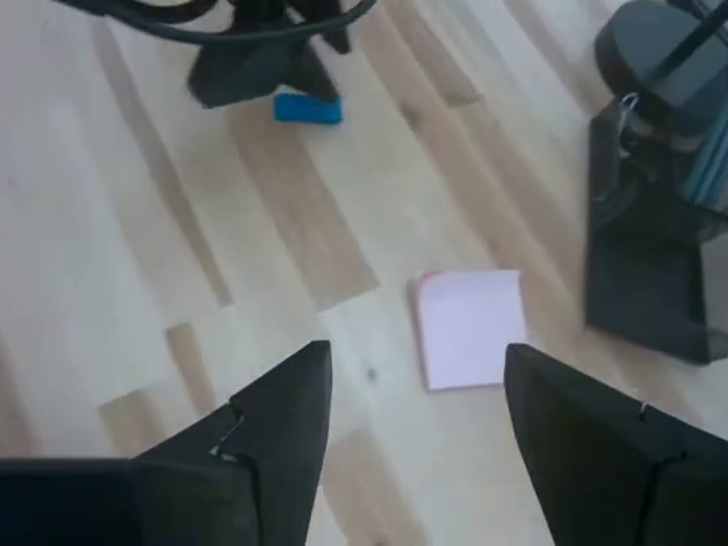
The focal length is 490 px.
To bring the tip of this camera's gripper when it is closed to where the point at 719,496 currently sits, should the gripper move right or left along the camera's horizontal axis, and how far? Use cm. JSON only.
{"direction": "right", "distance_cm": 2.3}

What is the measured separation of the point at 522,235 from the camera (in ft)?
1.223

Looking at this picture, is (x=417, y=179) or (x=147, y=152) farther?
(x=417, y=179)

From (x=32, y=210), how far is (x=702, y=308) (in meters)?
0.460

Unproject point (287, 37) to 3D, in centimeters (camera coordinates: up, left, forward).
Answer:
(12.3, 4.0, 25.7)

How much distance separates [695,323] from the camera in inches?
12.92

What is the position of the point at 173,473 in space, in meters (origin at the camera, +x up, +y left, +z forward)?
(-0.016, 0.016, 0.040)

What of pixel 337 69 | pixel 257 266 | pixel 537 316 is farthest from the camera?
pixel 337 69

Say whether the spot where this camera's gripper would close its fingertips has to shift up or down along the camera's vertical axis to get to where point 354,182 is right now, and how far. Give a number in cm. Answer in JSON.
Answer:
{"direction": "up", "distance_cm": 8.4}

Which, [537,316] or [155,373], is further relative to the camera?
[537,316]

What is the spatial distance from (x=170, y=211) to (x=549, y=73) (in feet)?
1.183

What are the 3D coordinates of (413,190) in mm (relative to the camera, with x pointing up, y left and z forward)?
(61, -37, 364)

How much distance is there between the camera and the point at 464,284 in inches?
12.75

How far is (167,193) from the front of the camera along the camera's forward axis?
0.316m

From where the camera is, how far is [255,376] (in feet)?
0.933

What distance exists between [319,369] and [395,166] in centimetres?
29.7

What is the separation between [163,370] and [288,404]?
0.226 m

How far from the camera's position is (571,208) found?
15.57 inches

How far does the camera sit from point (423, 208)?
1.181 ft

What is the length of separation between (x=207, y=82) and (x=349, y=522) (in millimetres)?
248

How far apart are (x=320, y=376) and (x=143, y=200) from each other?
0.264 m

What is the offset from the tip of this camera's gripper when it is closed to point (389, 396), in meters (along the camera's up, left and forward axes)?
(-0.056, -0.003, 0.190)

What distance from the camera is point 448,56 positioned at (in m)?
0.430

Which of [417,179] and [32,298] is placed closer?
[32,298]

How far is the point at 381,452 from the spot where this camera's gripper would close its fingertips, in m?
0.195

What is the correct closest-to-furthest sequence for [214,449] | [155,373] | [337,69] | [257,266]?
[214,449], [155,373], [257,266], [337,69]

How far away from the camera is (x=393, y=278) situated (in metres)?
0.331
